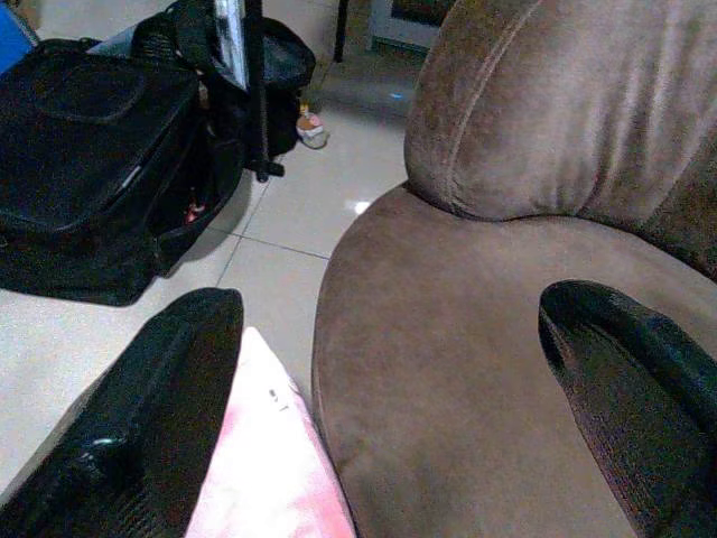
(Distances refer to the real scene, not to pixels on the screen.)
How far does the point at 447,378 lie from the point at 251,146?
77.6cm

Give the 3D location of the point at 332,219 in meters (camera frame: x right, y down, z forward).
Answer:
(-0.060, -0.104, 1.031)

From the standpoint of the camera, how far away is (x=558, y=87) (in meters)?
0.450

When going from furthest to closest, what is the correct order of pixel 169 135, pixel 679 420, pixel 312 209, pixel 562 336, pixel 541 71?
pixel 312 209 → pixel 169 135 → pixel 541 71 → pixel 562 336 → pixel 679 420

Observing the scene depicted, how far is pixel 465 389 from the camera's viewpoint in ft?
1.324

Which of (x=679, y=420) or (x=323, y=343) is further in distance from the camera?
(x=323, y=343)

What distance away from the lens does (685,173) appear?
51.7 centimetres

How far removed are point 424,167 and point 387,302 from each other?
0.560 feet

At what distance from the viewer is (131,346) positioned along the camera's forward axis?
0.231 ft

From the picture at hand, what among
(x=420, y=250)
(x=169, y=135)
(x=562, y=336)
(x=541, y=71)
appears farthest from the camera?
(x=169, y=135)

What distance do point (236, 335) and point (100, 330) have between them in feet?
2.840

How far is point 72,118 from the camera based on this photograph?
82.5 cm

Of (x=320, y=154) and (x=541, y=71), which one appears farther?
(x=320, y=154)

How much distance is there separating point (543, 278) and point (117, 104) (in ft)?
2.700

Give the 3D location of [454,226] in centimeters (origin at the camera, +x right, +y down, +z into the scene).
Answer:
(11.6, -4.6, 54.7)

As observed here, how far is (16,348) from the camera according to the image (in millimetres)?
800

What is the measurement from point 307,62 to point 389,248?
0.723 meters

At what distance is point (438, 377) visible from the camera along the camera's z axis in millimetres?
411

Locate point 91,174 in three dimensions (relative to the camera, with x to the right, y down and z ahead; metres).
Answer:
(-0.438, -0.148, 0.735)

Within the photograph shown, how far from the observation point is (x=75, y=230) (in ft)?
2.193

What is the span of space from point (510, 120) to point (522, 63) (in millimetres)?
54

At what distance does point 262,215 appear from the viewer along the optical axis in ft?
3.341
